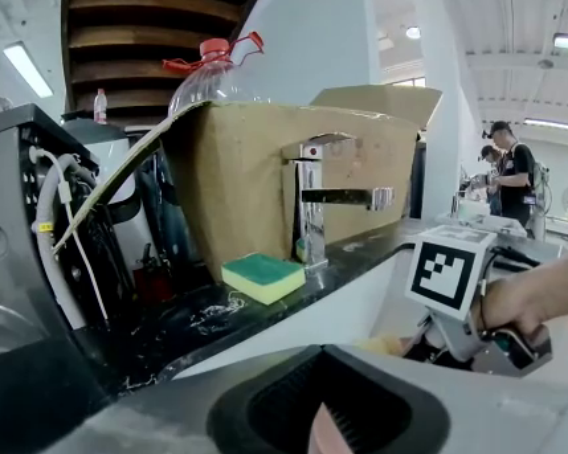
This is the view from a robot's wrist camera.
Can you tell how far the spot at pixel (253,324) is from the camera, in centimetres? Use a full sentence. The depth of the spot at pixel (253,324) is 17.4 centimetres.
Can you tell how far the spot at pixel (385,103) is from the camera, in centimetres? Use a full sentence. The depth of the spot at pixel (385,103) is 58.7 centimetres.
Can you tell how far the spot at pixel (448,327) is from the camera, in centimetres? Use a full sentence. The depth of the spot at pixel (448,327) is 12.6 centimetres.
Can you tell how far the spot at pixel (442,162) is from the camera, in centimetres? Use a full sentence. The depth of the spot at pixel (442,162) is 110.2 centimetres.
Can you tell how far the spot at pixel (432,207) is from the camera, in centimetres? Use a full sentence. The depth of the spot at pixel (432,207) is 122.2 centimetres.
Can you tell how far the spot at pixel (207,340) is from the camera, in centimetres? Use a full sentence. The depth of the spot at pixel (207,340) is 15.4 centimetres.
